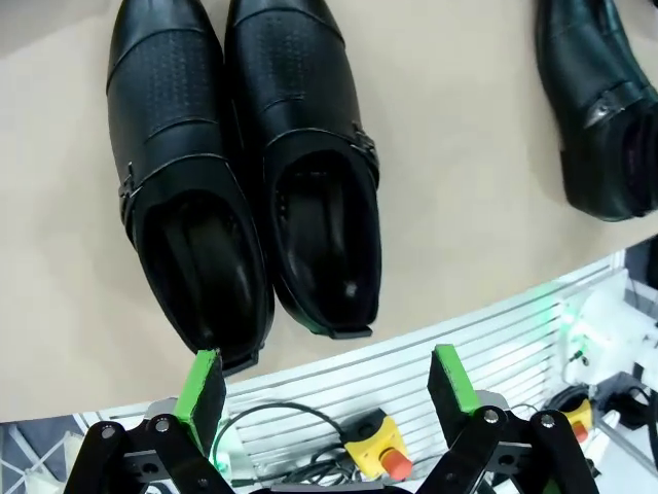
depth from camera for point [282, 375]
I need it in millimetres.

482 mm

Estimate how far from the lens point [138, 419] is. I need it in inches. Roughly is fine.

17 in

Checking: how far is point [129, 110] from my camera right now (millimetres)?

185 mm

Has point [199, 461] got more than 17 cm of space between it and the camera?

No

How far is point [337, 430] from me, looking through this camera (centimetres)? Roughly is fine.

52 cm

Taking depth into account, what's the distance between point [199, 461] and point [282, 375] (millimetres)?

420 mm

